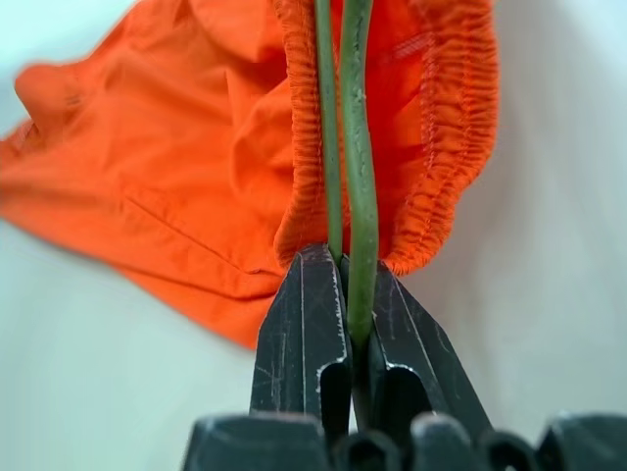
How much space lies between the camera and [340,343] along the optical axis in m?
0.060

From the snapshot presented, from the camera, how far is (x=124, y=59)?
25.7 cm

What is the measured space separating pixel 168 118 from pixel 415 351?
0.220 m

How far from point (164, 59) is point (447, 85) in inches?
8.41

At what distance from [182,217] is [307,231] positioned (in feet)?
0.387

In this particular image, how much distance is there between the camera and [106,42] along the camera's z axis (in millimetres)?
310

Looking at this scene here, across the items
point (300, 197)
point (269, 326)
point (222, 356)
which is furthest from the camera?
point (222, 356)

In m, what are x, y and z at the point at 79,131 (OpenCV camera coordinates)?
(-0.149, -0.067, 0.252)

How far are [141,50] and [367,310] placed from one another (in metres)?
0.265

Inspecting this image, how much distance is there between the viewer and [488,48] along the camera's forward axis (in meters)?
0.090

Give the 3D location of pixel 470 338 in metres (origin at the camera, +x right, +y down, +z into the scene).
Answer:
(0.061, 0.039, 0.145)

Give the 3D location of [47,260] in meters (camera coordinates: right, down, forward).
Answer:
(-0.157, 0.016, 0.232)

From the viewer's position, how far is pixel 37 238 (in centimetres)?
24.5

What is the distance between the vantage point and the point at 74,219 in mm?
211

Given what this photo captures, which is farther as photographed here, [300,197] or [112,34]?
[112,34]

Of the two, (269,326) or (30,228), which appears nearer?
(269,326)

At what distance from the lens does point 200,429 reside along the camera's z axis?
0.152 feet

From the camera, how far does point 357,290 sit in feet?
0.211

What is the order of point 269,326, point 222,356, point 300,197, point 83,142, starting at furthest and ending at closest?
point 83,142 > point 222,356 > point 300,197 > point 269,326

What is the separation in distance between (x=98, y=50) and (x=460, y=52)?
296mm

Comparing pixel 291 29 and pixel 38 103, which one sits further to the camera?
pixel 38 103

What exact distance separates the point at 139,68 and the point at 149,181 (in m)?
0.092

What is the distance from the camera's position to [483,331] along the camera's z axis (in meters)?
0.145
